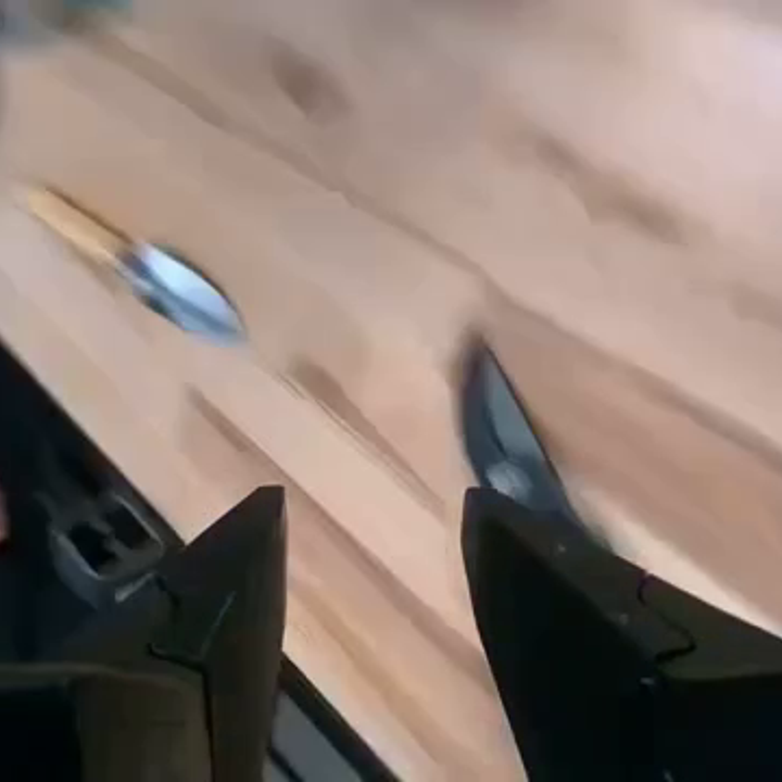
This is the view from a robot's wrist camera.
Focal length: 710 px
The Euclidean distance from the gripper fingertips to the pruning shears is 14.8 cm.
